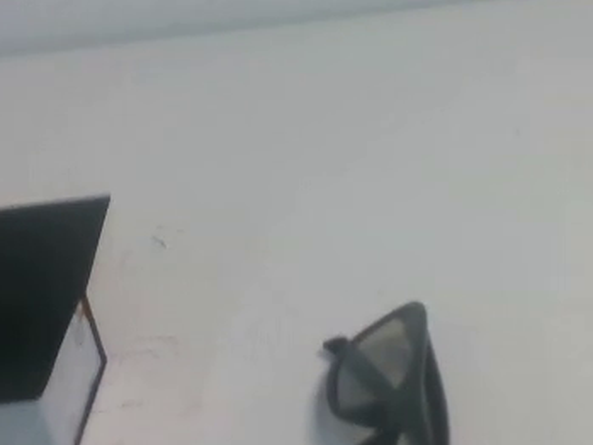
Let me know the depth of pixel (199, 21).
0.759 m
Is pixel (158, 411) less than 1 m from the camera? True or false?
true
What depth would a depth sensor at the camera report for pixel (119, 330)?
0.442 m
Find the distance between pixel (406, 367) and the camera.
0.364 m
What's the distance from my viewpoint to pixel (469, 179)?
0.516 m
